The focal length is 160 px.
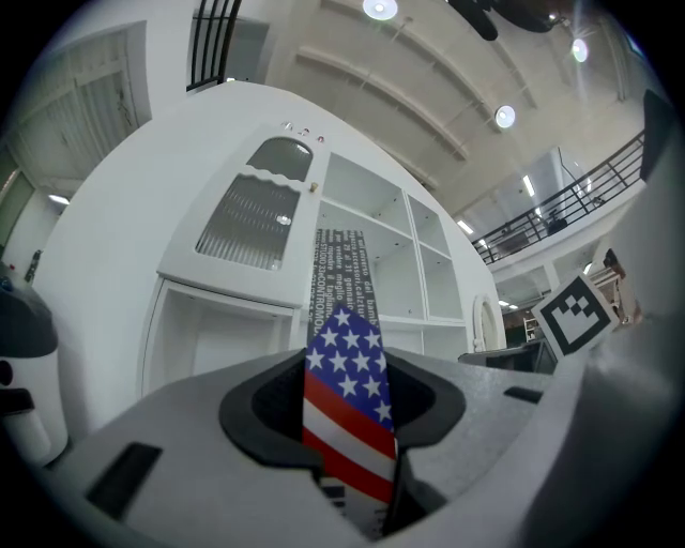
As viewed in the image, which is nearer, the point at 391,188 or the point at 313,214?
the point at 313,214

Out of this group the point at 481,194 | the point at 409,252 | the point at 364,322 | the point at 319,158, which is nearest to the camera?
the point at 364,322

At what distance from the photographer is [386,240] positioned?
0.617 m

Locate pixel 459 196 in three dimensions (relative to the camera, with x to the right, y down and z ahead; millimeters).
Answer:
(4119, -2689, 4674)

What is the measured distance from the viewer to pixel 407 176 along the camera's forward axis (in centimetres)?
154.4

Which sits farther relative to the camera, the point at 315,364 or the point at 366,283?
the point at 366,283

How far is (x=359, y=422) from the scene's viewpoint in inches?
2.68

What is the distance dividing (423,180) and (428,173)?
11.98 inches

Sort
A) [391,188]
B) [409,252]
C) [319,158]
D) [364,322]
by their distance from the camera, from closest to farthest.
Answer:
[364,322] < [319,158] < [409,252] < [391,188]

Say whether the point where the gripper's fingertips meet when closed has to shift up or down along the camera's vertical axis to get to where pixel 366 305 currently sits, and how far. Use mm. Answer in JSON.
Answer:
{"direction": "up", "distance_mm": 31}

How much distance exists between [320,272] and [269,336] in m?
0.471

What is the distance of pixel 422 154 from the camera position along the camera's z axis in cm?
427.6

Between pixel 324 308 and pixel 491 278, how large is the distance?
2.823m

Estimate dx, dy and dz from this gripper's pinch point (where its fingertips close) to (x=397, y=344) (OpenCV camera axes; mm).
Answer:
(246, 283, 586)

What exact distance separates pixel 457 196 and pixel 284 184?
6.554 m

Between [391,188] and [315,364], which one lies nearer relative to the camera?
[315,364]

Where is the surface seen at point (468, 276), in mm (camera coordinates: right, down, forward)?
(1254, 45, 1383)

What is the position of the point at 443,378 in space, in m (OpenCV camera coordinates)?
(0.047, 0.050, 0.061)

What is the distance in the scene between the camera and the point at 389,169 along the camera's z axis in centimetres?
135.4

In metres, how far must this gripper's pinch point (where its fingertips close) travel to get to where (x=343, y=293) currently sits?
0.039

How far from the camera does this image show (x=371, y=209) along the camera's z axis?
34.40 inches

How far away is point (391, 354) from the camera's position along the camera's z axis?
93 mm

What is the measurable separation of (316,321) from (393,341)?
0.702 metres

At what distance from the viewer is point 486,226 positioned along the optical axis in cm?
539.0

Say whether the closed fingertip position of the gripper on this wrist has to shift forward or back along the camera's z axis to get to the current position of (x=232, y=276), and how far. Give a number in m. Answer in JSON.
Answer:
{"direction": "forward", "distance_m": 0.160}

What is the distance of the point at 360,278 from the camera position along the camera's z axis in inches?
4.58

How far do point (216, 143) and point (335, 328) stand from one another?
1075 millimetres
